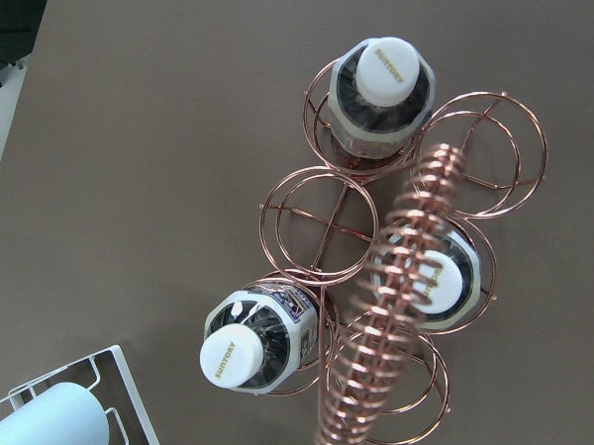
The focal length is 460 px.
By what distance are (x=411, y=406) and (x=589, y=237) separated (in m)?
0.222

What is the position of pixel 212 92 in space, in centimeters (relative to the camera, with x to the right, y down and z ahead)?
(-8.4, -12.9, 45.6)

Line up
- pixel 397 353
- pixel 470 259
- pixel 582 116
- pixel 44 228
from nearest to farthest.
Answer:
pixel 397 353 → pixel 470 259 → pixel 582 116 → pixel 44 228

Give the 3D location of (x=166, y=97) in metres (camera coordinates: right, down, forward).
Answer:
(-0.131, -0.126, 0.464)

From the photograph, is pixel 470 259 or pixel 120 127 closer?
pixel 470 259

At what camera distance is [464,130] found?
0.419 meters

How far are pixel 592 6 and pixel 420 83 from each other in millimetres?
244

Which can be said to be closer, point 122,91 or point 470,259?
point 470,259

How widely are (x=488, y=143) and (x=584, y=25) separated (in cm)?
13.1

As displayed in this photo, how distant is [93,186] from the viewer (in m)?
0.479

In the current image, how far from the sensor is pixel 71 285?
1.596ft

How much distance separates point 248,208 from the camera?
1.488ft

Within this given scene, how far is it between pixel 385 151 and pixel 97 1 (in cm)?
34.9

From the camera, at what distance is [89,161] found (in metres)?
0.479

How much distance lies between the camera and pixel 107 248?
1.572ft

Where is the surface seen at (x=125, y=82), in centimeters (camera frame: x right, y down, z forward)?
(-17.4, -14.2, 47.0)

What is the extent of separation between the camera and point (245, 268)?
0.456 meters

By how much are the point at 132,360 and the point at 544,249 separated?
415 mm

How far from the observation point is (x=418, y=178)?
0.763 feet

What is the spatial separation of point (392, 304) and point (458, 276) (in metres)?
0.047

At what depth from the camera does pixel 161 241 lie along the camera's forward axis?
469 millimetres

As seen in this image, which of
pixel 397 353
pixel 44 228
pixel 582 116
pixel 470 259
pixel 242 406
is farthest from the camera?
pixel 44 228

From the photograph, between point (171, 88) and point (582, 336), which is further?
point (171, 88)
